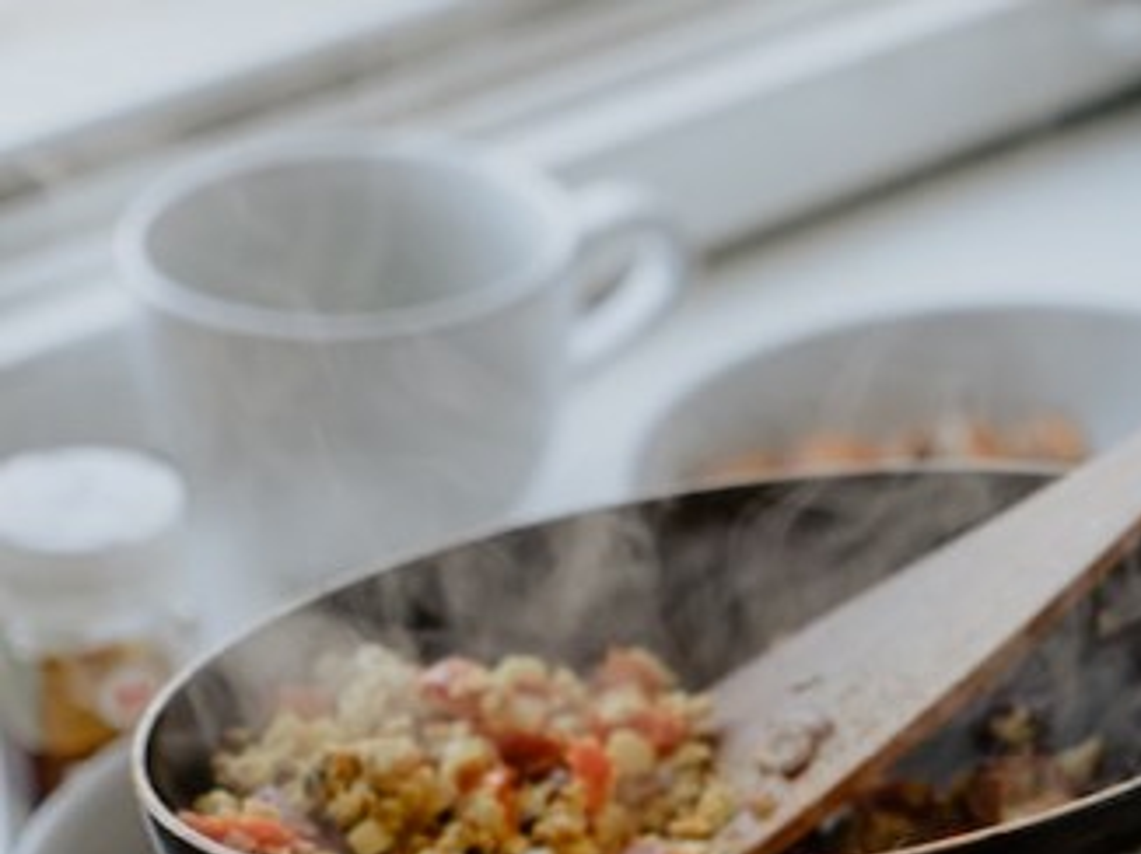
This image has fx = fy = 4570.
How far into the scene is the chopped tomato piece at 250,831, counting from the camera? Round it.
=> About 80 centimeters.
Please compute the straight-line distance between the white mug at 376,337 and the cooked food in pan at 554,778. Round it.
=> Just about 14 centimeters.
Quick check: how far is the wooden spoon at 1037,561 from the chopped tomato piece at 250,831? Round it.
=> Roughly 15 centimeters in a straight line.
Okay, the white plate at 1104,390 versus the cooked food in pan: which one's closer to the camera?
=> That's the cooked food in pan.
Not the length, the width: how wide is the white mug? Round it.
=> The white mug: about 12 centimeters.
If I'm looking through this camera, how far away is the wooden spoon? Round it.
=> Around 84 centimeters.
